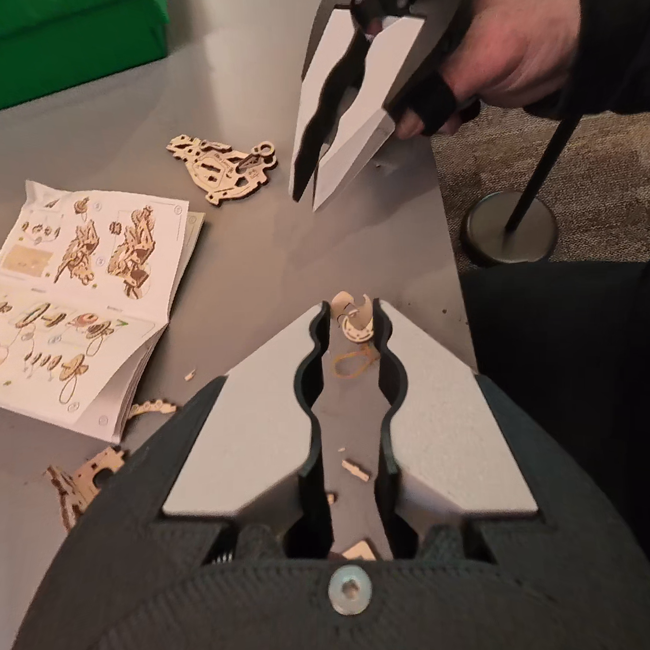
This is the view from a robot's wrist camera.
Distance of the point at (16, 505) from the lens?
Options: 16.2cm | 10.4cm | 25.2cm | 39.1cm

25.2cm

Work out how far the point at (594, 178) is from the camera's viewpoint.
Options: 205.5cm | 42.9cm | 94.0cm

94.0cm

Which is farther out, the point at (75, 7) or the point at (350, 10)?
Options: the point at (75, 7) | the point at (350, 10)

the point at (75, 7)

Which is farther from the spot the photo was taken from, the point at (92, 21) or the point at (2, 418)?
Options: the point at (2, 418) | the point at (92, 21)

the point at (92, 21)

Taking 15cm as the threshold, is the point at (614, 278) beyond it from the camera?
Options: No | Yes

Yes

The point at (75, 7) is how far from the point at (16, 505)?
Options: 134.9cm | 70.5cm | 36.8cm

36.8cm

